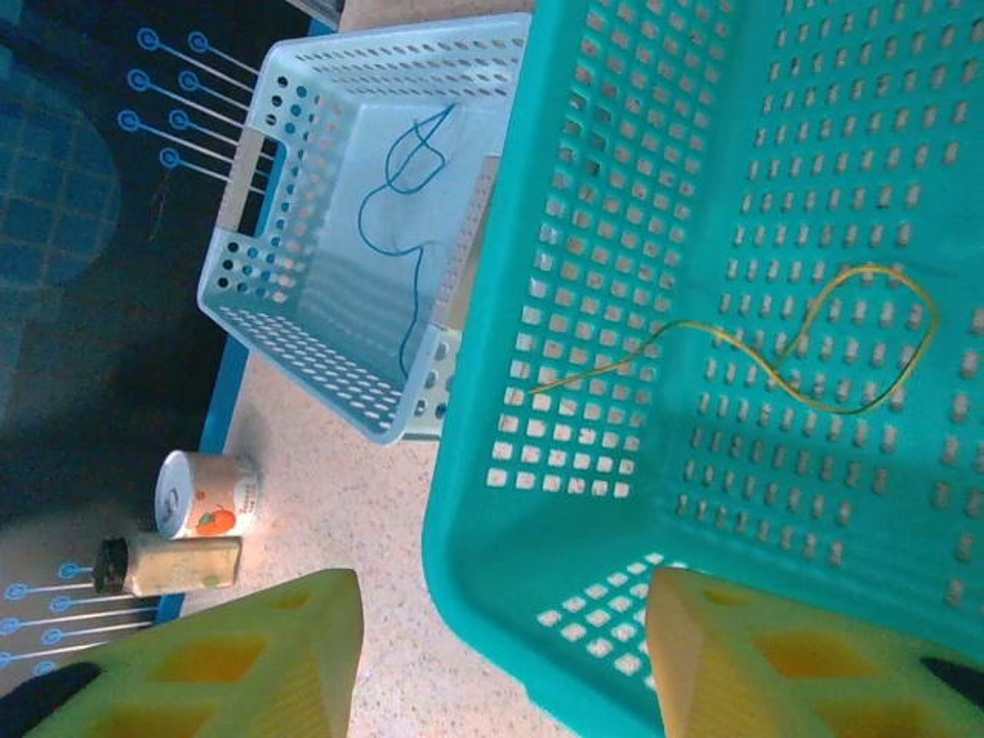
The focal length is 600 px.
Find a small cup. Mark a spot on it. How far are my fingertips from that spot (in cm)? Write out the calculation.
Where the fingertips would meet: pixel (503, 598), depth ≈ 9.3 cm
Small cup: pixel (206, 498), depth ≈ 49.5 cm
Ahead = object depth - fingertip depth = 49.5 - 9.3 = 40.2 cm
Right of the fingertips ≈ -23.9 cm
Down from the fingertips ≈ 6.8 cm
Straight-line distance = sqrt(ahead^2 + right^2 + down^2) = sqrt(40.2^2 + (-23.9)^2 + 6.8^2) = 47.3 cm
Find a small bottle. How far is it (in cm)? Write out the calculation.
Location: (145, 565)
Edges: (167, 540), (167, 592)
Size in the image = 592 - 540 = 52 px
Physical size ≈ 4.4 cm
Distance from the camera = focal length * physical size / size in the image = 600 * 4.4 / 52 = 50.8 cm
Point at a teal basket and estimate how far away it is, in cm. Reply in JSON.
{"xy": [712, 154], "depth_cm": 26.7}
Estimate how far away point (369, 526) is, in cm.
41.9
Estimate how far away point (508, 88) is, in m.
0.345
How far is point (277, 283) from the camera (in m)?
0.505
